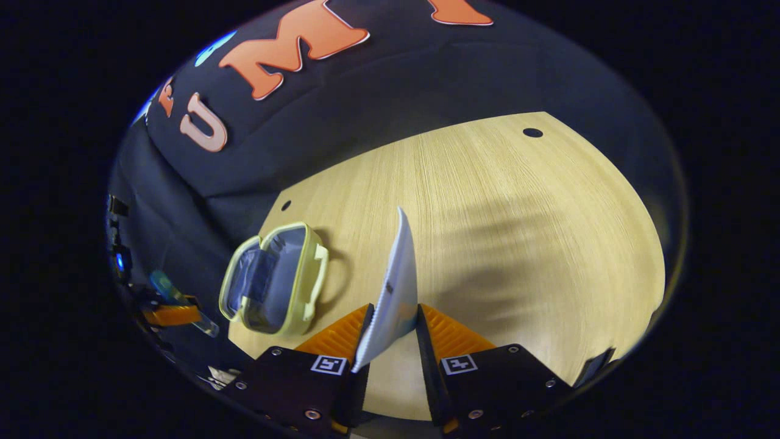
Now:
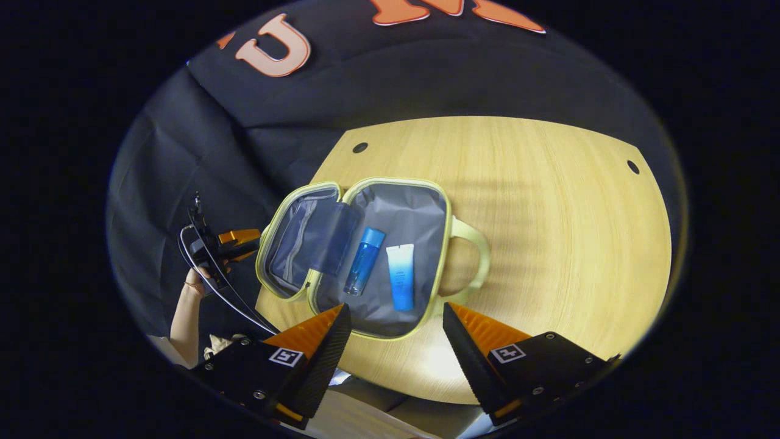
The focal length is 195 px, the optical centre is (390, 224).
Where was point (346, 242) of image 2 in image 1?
[266, 278]
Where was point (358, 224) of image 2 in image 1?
[275, 264]
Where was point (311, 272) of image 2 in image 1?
[241, 302]
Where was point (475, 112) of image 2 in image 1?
[363, 144]
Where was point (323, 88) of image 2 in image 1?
[247, 158]
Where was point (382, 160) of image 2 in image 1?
[298, 211]
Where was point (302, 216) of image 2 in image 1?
[247, 265]
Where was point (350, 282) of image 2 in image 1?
[268, 308]
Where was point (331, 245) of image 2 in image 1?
[254, 281]
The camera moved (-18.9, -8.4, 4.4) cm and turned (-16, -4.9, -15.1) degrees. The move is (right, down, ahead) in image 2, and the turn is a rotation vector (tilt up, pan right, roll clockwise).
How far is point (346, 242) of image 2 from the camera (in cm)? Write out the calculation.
Same point in image 1: (266, 278)
Lens distortion: too large to triangulate
Depth by eye ≈ 39.1 cm
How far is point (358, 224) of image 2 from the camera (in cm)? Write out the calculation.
Same point in image 1: (275, 264)
Lens distortion: too large to triangulate
Depth by eye ≈ 41.7 cm
